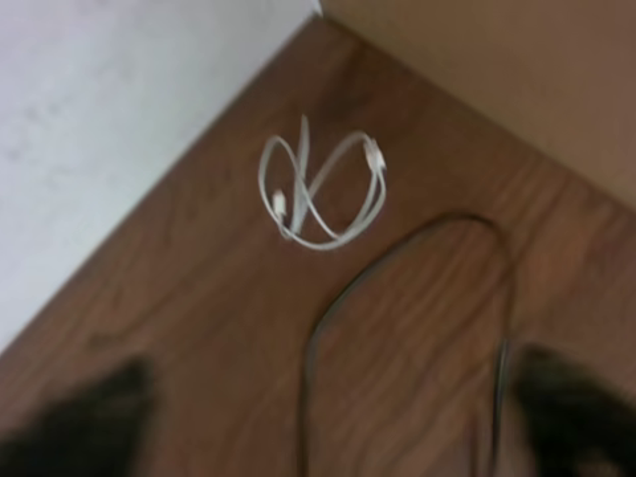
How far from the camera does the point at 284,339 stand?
36.1 cm

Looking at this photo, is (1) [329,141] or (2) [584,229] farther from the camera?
(1) [329,141]

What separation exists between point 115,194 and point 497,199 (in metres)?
0.34

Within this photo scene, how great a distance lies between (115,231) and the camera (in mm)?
433

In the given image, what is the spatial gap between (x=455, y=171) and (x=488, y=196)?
34 millimetres

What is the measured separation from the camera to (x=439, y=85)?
378 millimetres

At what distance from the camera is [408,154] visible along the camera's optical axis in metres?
0.37

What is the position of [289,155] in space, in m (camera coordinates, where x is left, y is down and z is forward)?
(0.027, -0.078, 0.405)

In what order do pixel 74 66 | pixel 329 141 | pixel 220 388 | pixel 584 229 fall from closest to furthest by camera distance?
pixel 74 66 → pixel 584 229 → pixel 220 388 → pixel 329 141

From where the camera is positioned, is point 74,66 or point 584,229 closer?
point 74,66

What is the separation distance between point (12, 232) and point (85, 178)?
0.234 feet

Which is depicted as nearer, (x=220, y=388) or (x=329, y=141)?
(x=220, y=388)

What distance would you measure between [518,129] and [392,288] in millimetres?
162

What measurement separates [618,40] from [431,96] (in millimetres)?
178

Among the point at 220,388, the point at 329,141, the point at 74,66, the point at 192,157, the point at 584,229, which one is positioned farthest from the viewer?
the point at 192,157

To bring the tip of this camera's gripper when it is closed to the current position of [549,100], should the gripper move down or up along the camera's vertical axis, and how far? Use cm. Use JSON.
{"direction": "up", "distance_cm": 12.8}

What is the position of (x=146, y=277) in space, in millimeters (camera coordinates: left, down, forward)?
(164, 37, 411)

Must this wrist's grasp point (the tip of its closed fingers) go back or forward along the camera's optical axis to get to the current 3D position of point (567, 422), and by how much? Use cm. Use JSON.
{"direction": "back", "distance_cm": 1.9}

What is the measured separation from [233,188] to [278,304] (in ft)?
0.40

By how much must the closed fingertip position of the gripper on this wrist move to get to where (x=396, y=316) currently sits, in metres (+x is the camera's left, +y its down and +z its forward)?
(-0.063, 0.027, 0.248)

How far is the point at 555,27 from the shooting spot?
0.23 m

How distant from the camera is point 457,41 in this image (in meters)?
0.31

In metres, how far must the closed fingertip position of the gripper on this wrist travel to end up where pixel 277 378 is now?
0.27

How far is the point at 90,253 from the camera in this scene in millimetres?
431

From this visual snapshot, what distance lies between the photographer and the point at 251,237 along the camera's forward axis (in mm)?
394

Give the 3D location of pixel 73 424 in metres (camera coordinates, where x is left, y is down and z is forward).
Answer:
(0.040, 0.031, 0.071)

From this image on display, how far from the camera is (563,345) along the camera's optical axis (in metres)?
0.31
